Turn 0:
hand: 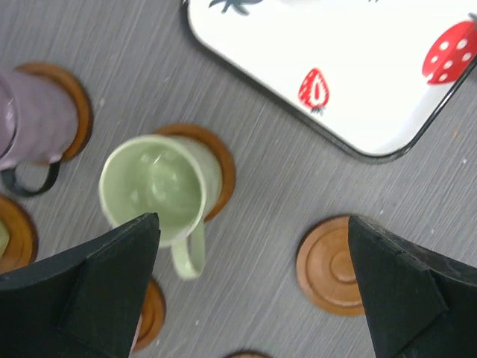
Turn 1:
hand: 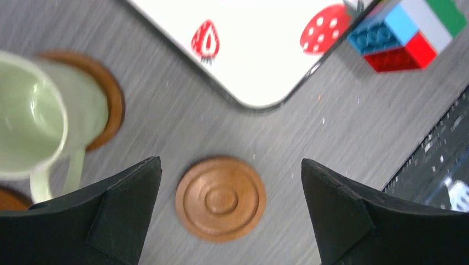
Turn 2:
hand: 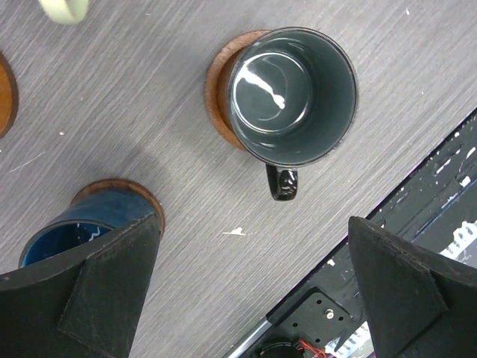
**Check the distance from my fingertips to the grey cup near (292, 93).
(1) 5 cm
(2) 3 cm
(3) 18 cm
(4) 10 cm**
3

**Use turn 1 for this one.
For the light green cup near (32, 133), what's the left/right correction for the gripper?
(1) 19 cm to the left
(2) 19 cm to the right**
1

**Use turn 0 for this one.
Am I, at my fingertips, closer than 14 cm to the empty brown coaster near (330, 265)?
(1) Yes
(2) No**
2

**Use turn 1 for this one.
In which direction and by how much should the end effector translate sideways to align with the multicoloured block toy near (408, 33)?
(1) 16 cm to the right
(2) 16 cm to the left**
1

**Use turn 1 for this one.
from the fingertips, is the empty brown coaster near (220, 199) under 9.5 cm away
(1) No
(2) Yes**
1

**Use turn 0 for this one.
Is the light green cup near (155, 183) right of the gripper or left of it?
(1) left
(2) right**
1

